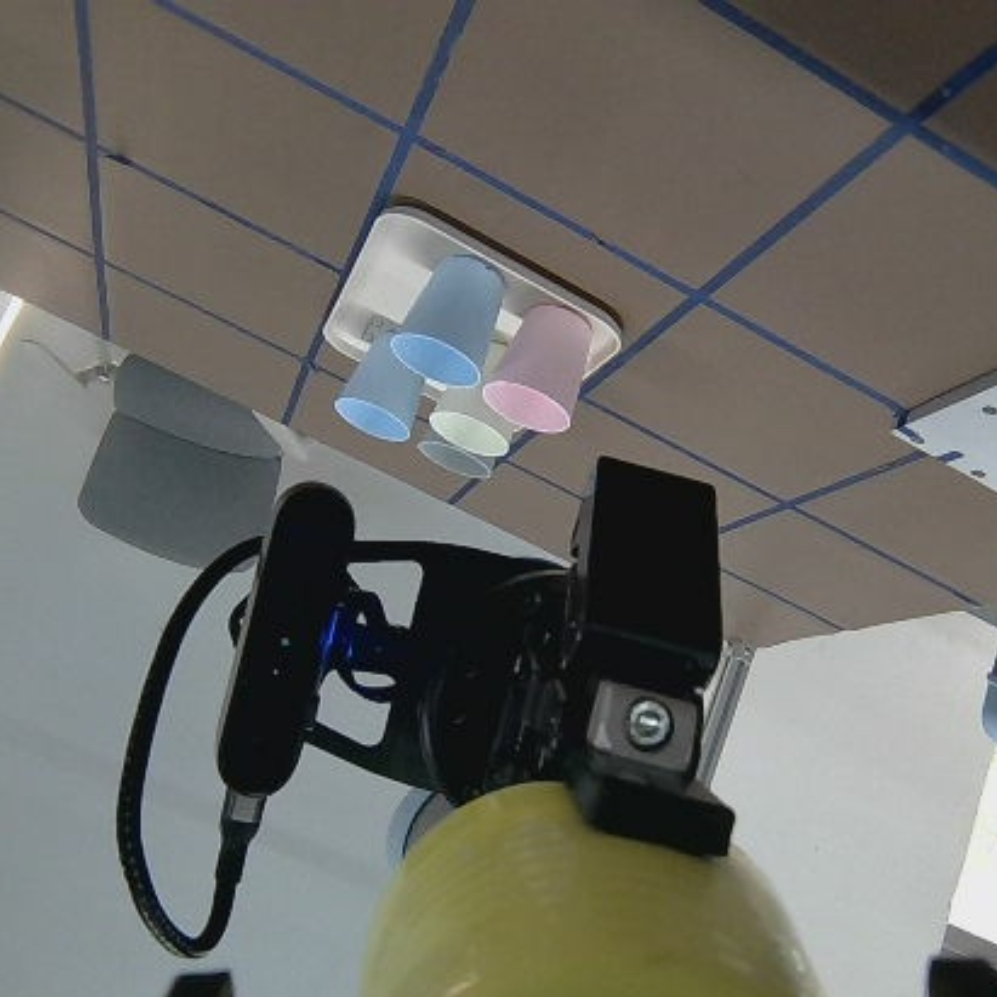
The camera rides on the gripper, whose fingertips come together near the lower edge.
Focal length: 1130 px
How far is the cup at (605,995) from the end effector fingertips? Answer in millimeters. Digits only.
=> 4
